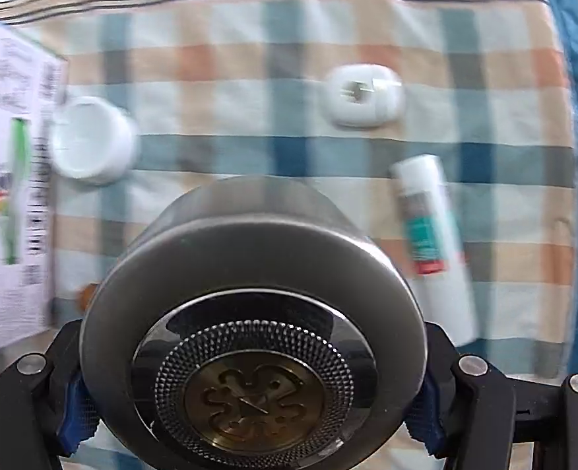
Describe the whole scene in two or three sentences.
A shiny metal container with a round, gold-coloured design on its end is close to the camera, between black gripper fingers. Behind it is a checked cloth in blue, orange and cream. On the cloth are a white tube, a small white rounded case, a round white item and part of a printed package at the left edge.
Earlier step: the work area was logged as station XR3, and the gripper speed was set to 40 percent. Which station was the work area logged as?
Station XR3
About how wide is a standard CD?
A standard CD is about 12 centimetres across.
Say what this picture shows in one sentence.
It shows a gripper at a large silvery container above a checked cloth with a few small, mostly white items on it.
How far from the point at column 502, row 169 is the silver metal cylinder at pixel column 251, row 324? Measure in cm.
25.3 cm
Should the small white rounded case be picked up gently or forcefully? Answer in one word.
Gently
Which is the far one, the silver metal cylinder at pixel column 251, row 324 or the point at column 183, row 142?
the point at column 183, row 142
